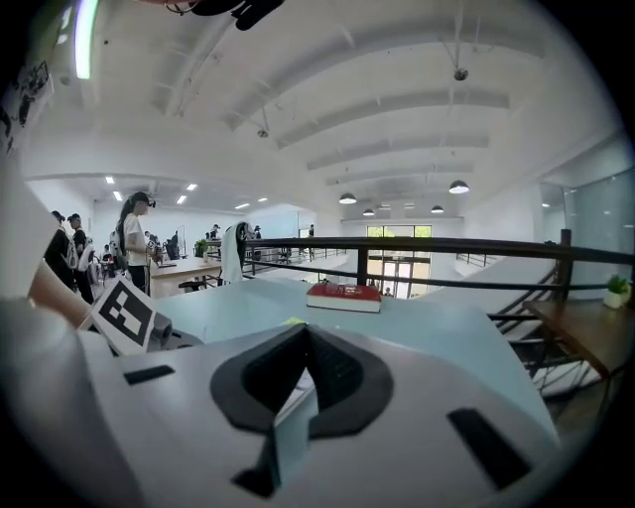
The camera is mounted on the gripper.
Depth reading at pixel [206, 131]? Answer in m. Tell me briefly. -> Pixel [206, 131] sits about 2.34 meters away.
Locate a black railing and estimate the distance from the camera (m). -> [447, 246], 0.59 meters
